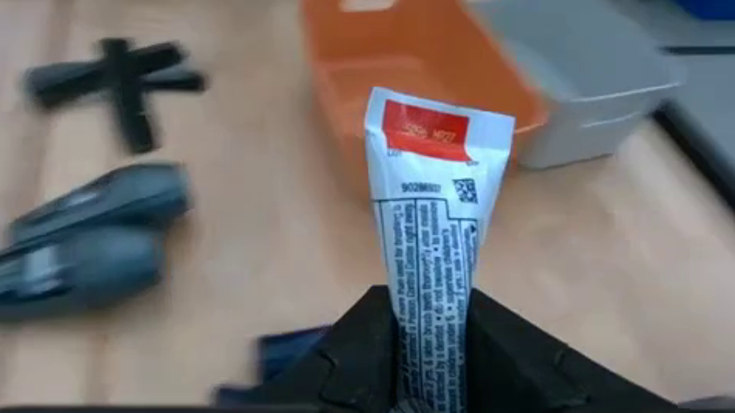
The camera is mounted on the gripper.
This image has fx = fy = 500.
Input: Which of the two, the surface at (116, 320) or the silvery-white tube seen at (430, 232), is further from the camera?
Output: The surface at (116, 320) is further away.
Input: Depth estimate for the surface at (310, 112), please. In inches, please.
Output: I'd estimate 16.8 in.
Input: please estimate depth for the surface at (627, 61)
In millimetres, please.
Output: That's 443 mm.
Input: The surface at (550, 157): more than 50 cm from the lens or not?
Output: no
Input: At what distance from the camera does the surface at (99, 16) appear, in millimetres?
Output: Roughly 466 mm.
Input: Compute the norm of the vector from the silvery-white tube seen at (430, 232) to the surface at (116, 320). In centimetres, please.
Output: Approximately 25.5 cm.
